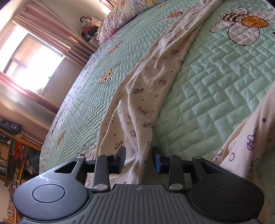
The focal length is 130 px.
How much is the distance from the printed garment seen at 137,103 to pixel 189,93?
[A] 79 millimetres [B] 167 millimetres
A
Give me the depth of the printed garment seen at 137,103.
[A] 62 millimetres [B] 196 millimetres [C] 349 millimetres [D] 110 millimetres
B
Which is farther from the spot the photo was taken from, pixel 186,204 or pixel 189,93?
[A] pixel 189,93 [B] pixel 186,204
A
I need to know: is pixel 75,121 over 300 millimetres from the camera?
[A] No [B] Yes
B
